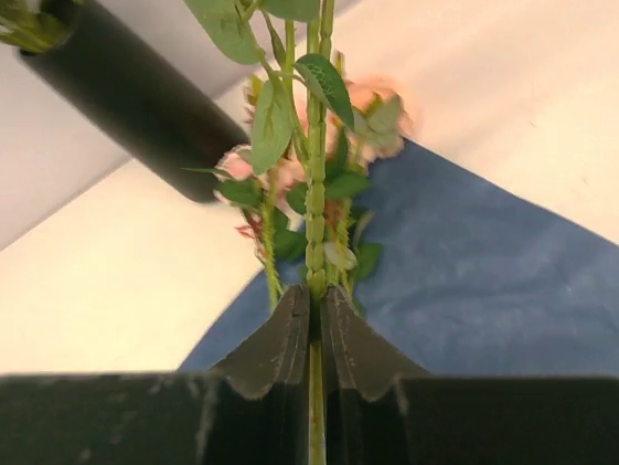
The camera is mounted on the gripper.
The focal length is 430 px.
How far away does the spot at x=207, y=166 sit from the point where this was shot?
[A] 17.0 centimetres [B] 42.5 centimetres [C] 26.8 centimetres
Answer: [B] 42.5 centimetres
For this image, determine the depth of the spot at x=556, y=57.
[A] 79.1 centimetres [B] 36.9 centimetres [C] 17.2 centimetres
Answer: [B] 36.9 centimetres
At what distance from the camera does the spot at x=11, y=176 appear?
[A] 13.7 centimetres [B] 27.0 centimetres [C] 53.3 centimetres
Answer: [C] 53.3 centimetres
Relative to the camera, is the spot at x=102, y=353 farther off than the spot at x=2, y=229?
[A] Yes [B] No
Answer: [B] No
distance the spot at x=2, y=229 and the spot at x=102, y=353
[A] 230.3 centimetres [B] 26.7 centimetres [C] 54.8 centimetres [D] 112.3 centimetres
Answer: [B] 26.7 centimetres
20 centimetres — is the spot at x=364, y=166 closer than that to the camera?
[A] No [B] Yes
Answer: [A] No
